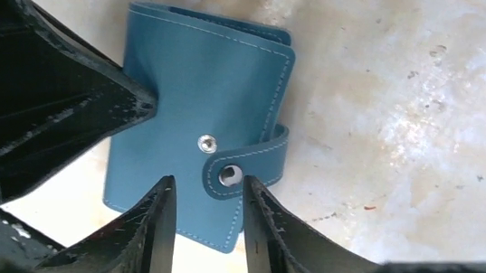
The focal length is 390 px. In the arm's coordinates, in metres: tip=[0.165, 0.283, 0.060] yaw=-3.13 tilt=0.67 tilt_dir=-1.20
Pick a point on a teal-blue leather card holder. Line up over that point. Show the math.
Teal-blue leather card holder: at (210, 61)
Going straight down, the gripper lands at: (214, 177)
Error right in the image ≈ -0.009 m
Error up in the image ≈ 0.043 m
Image right, in the arm's axes = (cos(yaw), sin(yaw)) = (cos(-3.13), sin(-3.13)) = (-1.000, -0.012)
Image up, in the arm's axes = (-sin(yaw), cos(yaw)) = (0.012, -1.000)
Move = error right · image right + error up · image up = -0.009 · (-1.000, -0.012) + 0.043 · (0.012, -1.000) = (0.010, -0.043) m
Goal = tip + move = (0.165, 0.283) + (0.010, -0.043) = (0.175, 0.240) m
Length of the move = √(0.010² + (-0.043)²) = 0.044 m
Already lined up (within 0.02 m)? 0.044 ≥ 0.02, so no
